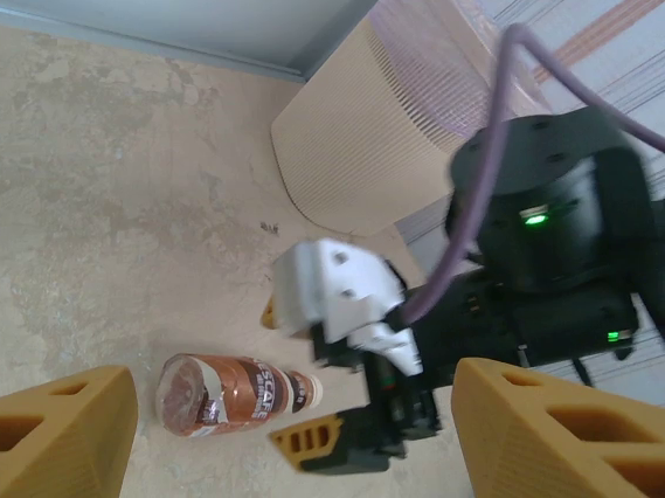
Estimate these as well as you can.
If a marble started at the bottle at column 223, row 394 and rolled straight toward the right edge of the photo, would it cross the photo's centre line?
yes
If I poke the bottle at column 223, row 394 on its right side, will it slide toward the centre of the photo?
no
